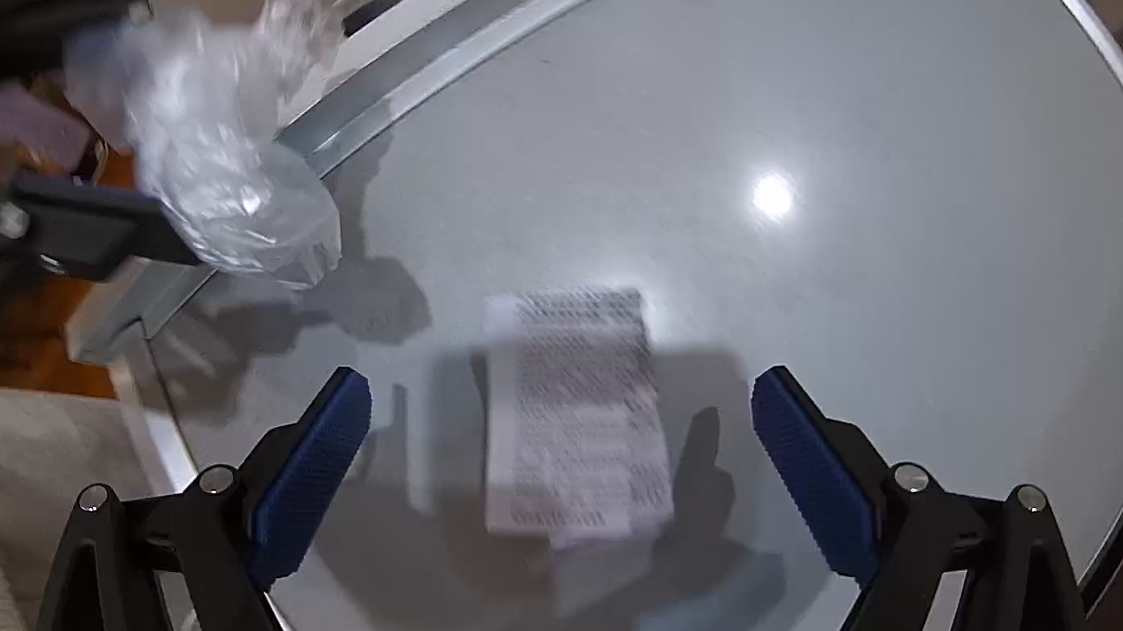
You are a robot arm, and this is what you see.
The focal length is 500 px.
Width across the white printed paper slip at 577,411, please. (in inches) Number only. 2.0
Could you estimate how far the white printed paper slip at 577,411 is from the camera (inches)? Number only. 5.5
